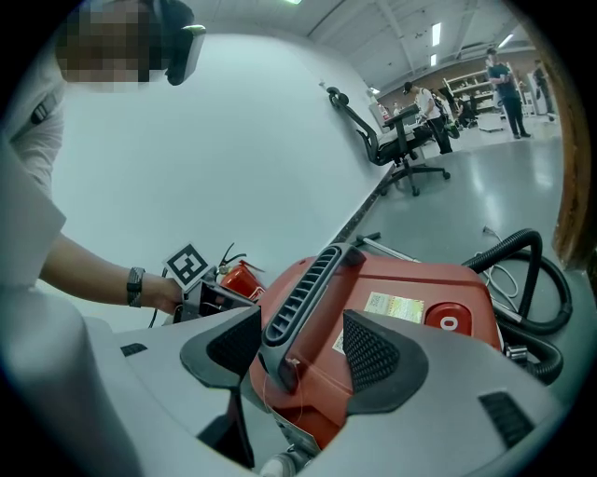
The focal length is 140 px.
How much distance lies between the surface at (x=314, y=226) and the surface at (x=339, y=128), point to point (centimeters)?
99.7 cm
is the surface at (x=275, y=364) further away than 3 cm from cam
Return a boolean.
true
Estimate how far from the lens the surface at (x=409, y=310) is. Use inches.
3.5 in
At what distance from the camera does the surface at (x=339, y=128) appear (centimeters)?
106.4 cm
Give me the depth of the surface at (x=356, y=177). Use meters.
1.155 m
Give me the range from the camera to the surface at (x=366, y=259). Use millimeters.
150 mm
